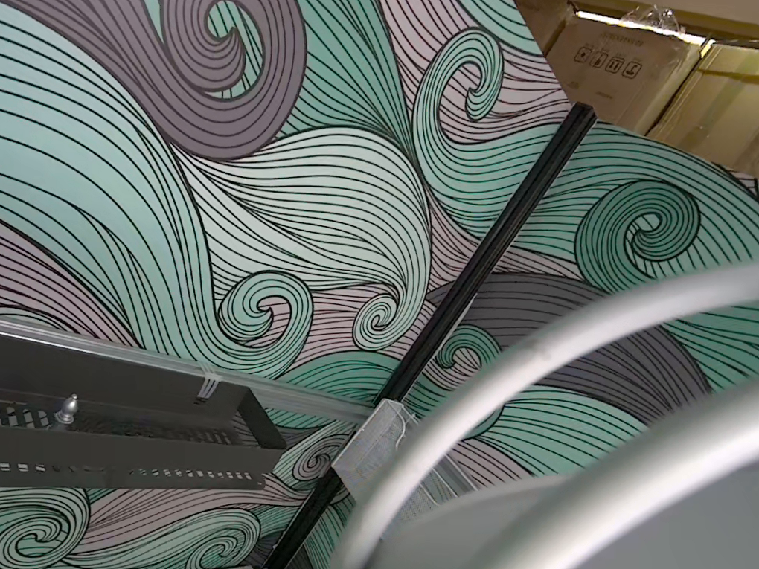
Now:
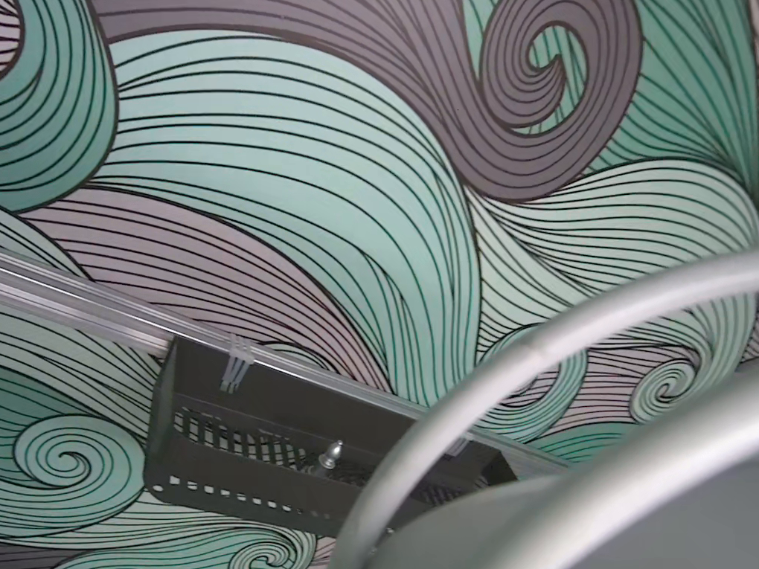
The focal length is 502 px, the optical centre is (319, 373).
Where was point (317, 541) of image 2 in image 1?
[89, 504]
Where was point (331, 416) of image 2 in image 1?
[79, 376]
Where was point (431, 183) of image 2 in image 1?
[136, 140]
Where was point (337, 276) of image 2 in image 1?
[53, 233]
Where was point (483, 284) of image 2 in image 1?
[208, 237]
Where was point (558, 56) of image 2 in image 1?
[234, 29]
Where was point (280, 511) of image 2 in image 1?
[11, 471]
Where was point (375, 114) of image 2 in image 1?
[59, 67]
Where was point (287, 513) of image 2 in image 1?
[20, 472]
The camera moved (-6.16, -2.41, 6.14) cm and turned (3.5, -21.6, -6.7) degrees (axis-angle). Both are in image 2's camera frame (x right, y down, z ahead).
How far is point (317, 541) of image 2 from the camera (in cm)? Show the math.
Same point in image 1: (89, 504)
Lens distortion: small, but non-square pixels can throw off triangulation
Estimated depth ≈ 71.0 cm
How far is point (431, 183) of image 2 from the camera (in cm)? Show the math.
Same point in image 1: (136, 140)
Lens distortion: small, but non-square pixels can throw off triangulation
Estimated depth ≈ 44.6 cm
